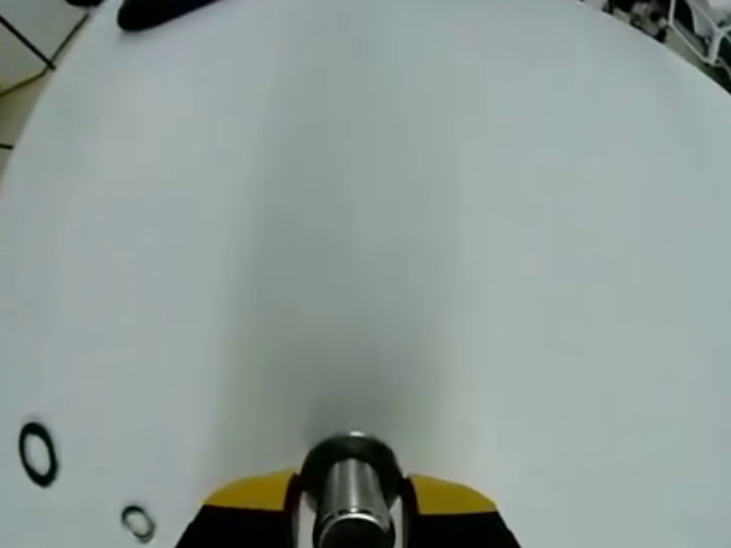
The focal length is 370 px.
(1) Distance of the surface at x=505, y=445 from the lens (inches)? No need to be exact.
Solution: 5 in
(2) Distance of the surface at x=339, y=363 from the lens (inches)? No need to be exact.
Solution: 5 in
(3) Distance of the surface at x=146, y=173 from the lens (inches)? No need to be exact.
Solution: 6 in
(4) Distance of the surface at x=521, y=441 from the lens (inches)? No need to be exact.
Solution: 5 in
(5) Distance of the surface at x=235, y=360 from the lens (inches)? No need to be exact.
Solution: 5 in
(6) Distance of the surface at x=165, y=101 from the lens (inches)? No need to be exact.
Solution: 7 in
